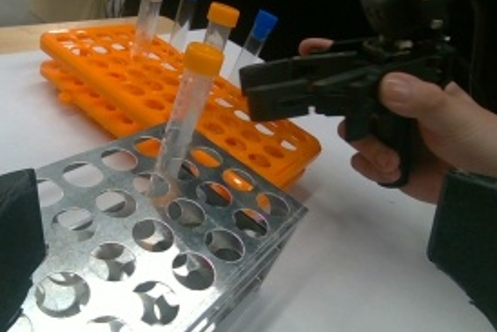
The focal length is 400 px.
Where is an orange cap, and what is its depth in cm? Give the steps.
Pixel: (204, 57)
Opposite edges: (186, 53), (221, 64)
Size in pixels = √((221 − 186)² + (64 − 53)²) = 37 px
Real size ≈ 1.9 cm
Distance from the camera = focal length × real size / size in pixels = 400 × 1.9 / 37 = 20.5 cm
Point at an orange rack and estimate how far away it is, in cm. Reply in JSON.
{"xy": [120, 89], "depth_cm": 30.8}
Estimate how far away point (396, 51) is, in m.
0.265
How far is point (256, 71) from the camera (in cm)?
30.3
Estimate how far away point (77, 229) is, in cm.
16.2
